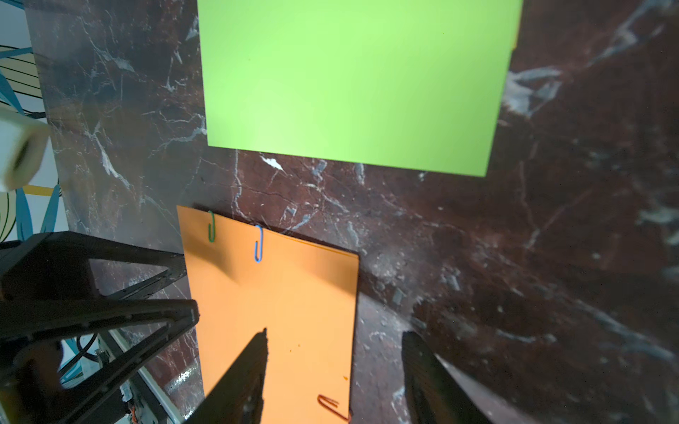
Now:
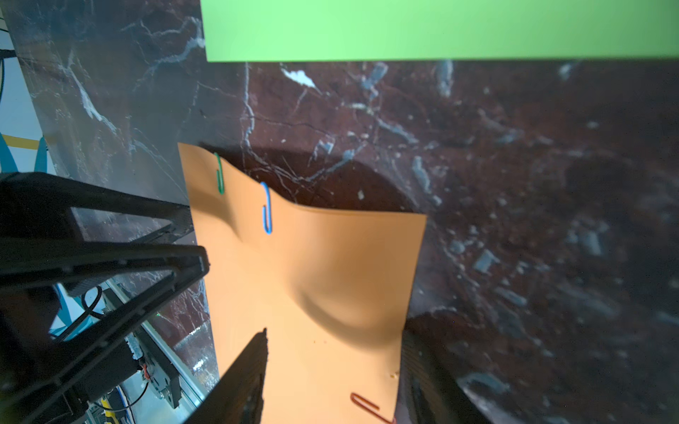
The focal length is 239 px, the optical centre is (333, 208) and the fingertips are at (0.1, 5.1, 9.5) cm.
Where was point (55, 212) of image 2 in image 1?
[78, 264]
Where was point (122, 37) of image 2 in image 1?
[143, 119]
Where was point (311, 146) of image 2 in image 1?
[281, 209]
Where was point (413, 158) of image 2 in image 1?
[347, 222]
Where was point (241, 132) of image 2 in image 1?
[231, 196]
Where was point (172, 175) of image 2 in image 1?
[175, 225]
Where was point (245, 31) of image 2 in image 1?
[235, 129]
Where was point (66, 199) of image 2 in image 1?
[87, 252]
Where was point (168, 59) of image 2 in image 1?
[178, 139]
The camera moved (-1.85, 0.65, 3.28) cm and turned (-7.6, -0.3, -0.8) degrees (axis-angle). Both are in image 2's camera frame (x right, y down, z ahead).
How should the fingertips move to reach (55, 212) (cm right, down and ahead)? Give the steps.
In image 1: (78, 264)
Lens distortion: small
With the camera's turn undone = (78, 264) rotated by (7.6, 0.3, 0.8) degrees = (85, 228)
Parallax in x = 85 − 55 = 30 px
Pixels from centre = 85 − 333 = -248 px
Depth = (focal length × move right − pixels from centre × move ahead) ÷ parallax = (239 × (-1.85) − (-248) × 3.28) ÷ 30 = (-442.15 − (-813.44)) ÷ 30 = 371.29 ÷ 30 = 12.4 cm
Right of the camera = (x − centre x) × depth ÷ focal length = (55 − 333) × 12.4 ÷ 239 = -14.4 cm
Down from the camera = (y − centre y) × depth ÷ focal length = (212 − 208) × 12.4 ÷ 239 = 0.2 cm
Offset = (right, down, depth) − fingertips = (-14.4, 0.2, 12.4) − (0.1, 5.1, 9.5) = (-14.5, -4.9, 2.9) cm
If I closed now, would that point be between the fingertips? no
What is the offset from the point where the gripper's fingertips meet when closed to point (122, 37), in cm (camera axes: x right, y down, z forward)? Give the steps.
In image 1: (143, 119)
Lens distortion: small
With the camera's turn undone = (143, 119) rotated by (7.6, 0.3, 0.8) degrees = (135, 78)
Parallax in y = 78 − 37 = 41 px
Pixels from centre = 78 − 208 = -130 px
Depth = (focal length × move down − pixels from centre × move ahead) ÷ parallax = (239 × 0.65 − (-130) × 3.28) ÷ 41 = (155.35 − (-426.4)) ÷ 41 = 581.75 ÷ 41 = 14.2 cm
Right of the camera ≈ -12.6 cm
Down from the camera ≈ -9.5 cm
Offset = (right, down, depth) − fingertips = (-12.6, -9.5, 14.2) − (0.1, 5.1, 9.5) = (-12.7, -14.6, 4.7) cm
If I closed now, would that point be between the fingertips? no
